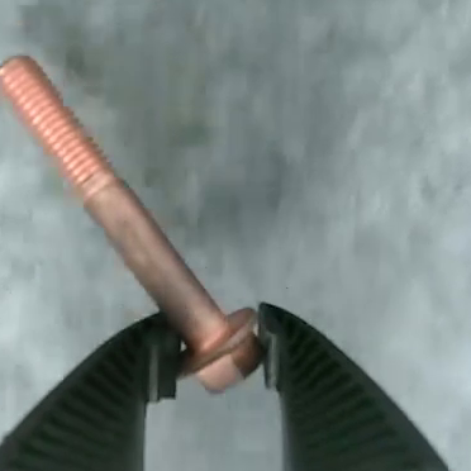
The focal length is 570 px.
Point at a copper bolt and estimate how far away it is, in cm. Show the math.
Position in the image: (222, 342)
Endpoints: (42, 70), (242, 378)
Size in the image = sqrt((242 - 42)^2 + (378 - 70)^2) = 367 px
Physical size ≈ 7.2 cm
Depth = focal length * physical size / size in the image = 570 * 7.2 / 367 = 11.2 cm
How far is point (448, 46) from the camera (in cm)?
12.5
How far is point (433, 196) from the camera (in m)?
0.140
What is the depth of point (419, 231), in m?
0.144
